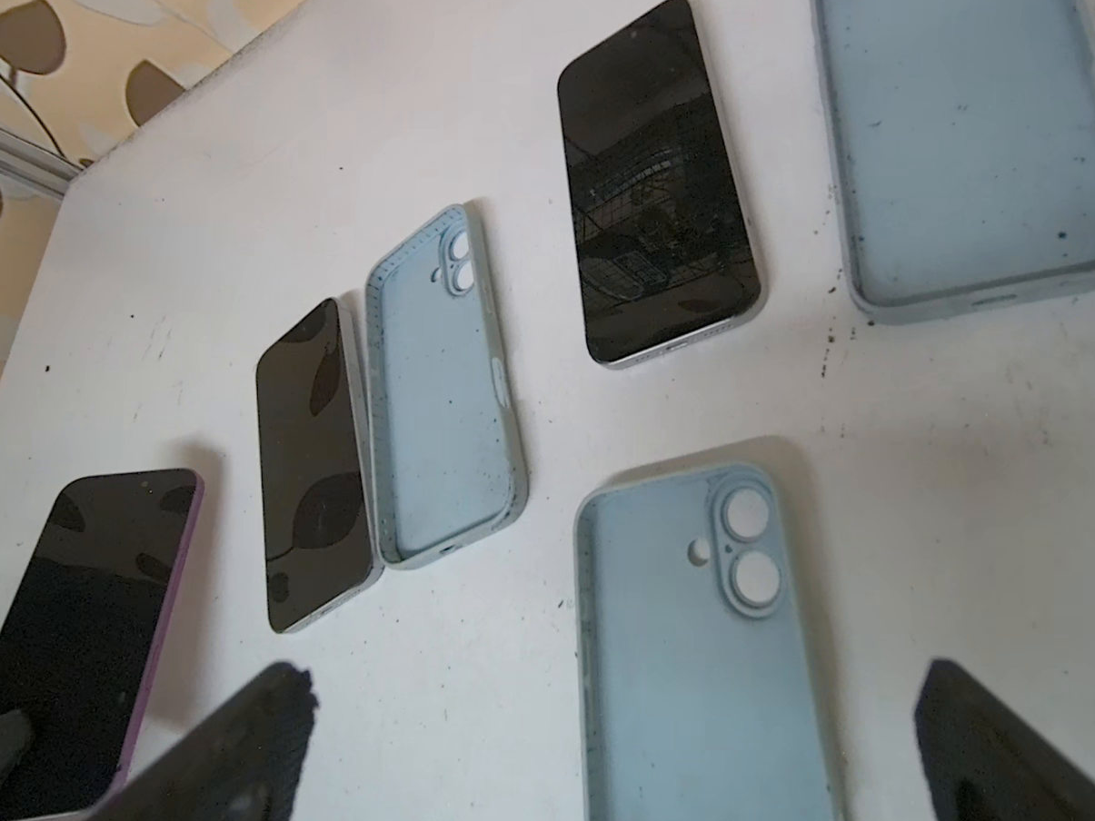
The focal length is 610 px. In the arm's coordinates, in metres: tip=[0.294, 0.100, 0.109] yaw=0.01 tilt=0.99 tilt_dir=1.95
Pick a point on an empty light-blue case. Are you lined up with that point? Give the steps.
Empty light-blue case: pixel (708, 717)
Going straight down, the gripper lands at: (776, 675)
Gap right in the picture ~ -0.021 m
Gap up in the picture ~ -0.011 m
Picture right, in the arm's axes = (cos(yaw), sin(yaw)) = (cos(0.01), sin(0.01)) = (1.000, 0.010)
Picture up, in the arm's axes = (-sin(yaw), cos(yaw)) = (-0.010, 1.000)
Move = gap right * picture right + gap up * picture up = -0.021 * (1.000, 0.010) + (-0.011) * (-0.010, 1.000) = (-0.021, -0.011) m
Target = tip + move = (0.294, 0.100) + (-0.021, -0.011) = (0.273, 0.089) m
Length of the move = sqrt((-0.021)**2 + (-0.011)**2) = 0.024 m
Lined up (within 0.02 m)? 0.024 >= 0.02, so no
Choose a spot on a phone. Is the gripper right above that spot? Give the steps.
Phone: pixel (84, 633)
Going straight down, the gripper lands at: (776, 675)
Gap right in the picture ~ -0.329 m
Gap up in the picture ~ 0.015 m
Picture right, in the arm's axes = (cos(yaw), sin(yaw)) = (cos(0.01), sin(0.01)) = (1.000, 0.010)
Picture up, in the arm's axes = (-sin(yaw), cos(yaw)) = (-0.010, 1.000)
Move = gap right * picture right + gap up * picture up = -0.329 * (1.000, 0.010) + 0.015 * (-0.010, 1.000) = (-0.329, 0.012) m
Target = tip + move = (0.294, 0.100) + (-0.329, 0.012) = (-0.035, 0.112) m
Length of the move = sqrt((-0.329)**2 + 0.012**2) = 0.329 m
Lined up (within 0.02 m)? 0.329 >= 0.02, so no
